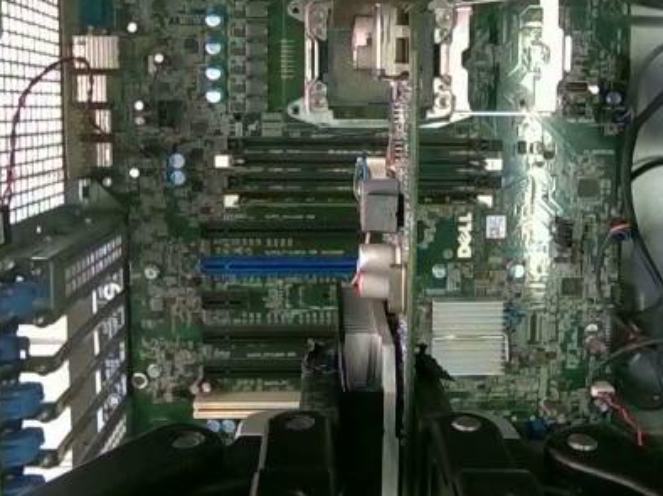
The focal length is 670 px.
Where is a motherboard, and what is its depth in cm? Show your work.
Position in the image: (238, 145)
Endpoints: (90, 167), (615, 153)
Span in the image = √((615 - 90)² + (167 - 153)²) = 525 px
Physical span ≈ 29.4 cm
Depth = focal length × physical span / span in the image = 670 × 29.4 / 525 = 37.5 cm
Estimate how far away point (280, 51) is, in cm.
36.7
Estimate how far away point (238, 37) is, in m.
0.366
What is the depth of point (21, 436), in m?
0.260
